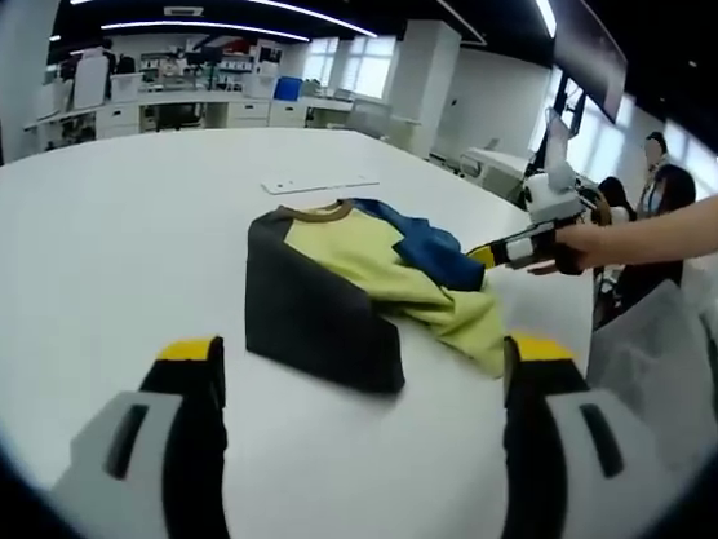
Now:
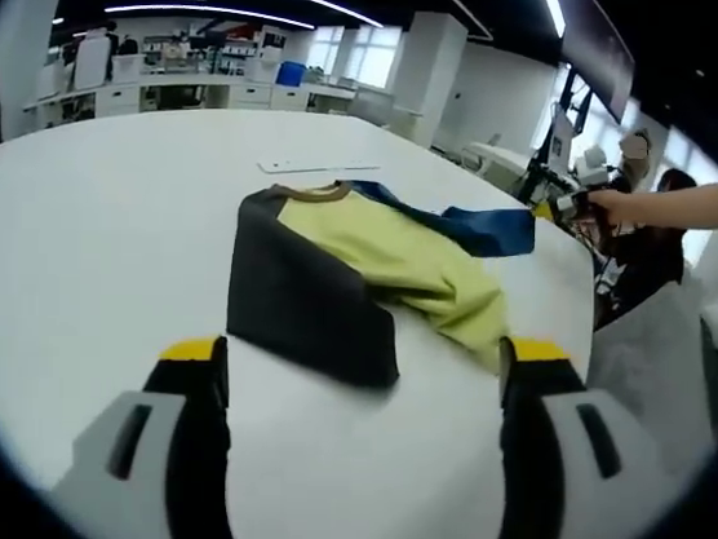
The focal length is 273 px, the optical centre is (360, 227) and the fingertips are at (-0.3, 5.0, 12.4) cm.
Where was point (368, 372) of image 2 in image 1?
[376, 380]
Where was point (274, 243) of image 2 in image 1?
[282, 265]
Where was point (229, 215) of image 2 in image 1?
[236, 238]
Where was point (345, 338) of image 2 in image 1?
[353, 350]
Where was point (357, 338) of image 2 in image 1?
[364, 350]
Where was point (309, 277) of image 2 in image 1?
[318, 297]
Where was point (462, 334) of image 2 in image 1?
[462, 342]
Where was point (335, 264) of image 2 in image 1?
[340, 283]
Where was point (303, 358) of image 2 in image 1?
[315, 369]
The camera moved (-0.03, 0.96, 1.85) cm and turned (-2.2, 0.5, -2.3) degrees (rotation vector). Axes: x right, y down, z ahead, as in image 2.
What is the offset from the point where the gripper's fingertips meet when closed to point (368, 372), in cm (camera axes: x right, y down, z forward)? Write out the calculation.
Same point in image 1: (376, 380)
Lens distortion: too large to triangulate
Depth ~ 17.7 cm
Right of the camera ~ 0.6 cm
Down from the camera ~ 10.5 cm
From the fingertips = (right, down, depth) - fingertips = (0.6, 10.5, 17.7) - (-0.3, 5.0, 12.4) = (0.9, 5.5, 5.3) cm
Between the fingers? no
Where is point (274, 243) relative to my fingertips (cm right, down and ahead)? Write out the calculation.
Same point in image 1: (282, 265)
Lens distortion: small
Corrected for the turn = (282, 265) rotated by (2.2, -0.5, 2.3) degrees = (279, 251)
Shift in y = 251 - 243 = 8 px, too small to triangulate
Depth ~ 24.4 cm
Right of the camera ~ -8.0 cm
Down from the camera ~ 1.5 cm
From the fingertips = (right, down, depth) - fingertips = (-8.0, 1.5, 24.4) - (-0.3, 5.0, 12.4) = (-7.7, -3.5, 12.0) cm
Between the fingers? no
